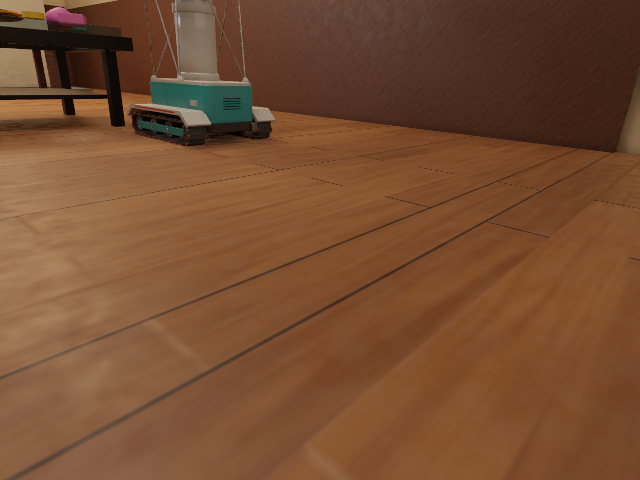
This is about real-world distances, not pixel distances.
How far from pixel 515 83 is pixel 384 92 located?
2.585 feet

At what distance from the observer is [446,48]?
2.30m

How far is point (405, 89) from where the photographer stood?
2528 millimetres

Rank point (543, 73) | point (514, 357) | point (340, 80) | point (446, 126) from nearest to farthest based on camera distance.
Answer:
point (514, 357), point (543, 73), point (446, 126), point (340, 80)

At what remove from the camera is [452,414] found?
0.38m

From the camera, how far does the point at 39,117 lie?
91.92 inches

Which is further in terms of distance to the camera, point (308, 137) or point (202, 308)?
point (308, 137)

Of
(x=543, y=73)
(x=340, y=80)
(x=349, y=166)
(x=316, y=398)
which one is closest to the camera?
(x=316, y=398)

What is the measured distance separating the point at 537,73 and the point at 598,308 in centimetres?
185.7

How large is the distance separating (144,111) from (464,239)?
1.61 m

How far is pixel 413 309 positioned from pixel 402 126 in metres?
2.24

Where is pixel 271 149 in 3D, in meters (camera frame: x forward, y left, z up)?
(1.648, 0.191, 0.356)

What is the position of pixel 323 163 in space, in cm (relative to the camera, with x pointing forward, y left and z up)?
(142.7, -1.2, 26.0)

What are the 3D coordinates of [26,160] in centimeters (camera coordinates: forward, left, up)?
(129.2, 90.5, 24.5)

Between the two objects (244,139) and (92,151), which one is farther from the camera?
(244,139)

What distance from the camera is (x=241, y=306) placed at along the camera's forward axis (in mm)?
537

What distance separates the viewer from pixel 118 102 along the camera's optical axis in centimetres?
206.4

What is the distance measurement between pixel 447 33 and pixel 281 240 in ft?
6.71

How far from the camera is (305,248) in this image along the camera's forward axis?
72.4 centimetres

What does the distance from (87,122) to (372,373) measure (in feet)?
7.62

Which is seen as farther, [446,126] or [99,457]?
[446,126]

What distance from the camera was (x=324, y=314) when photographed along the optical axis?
52.6cm

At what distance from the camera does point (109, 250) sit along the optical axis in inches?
26.93
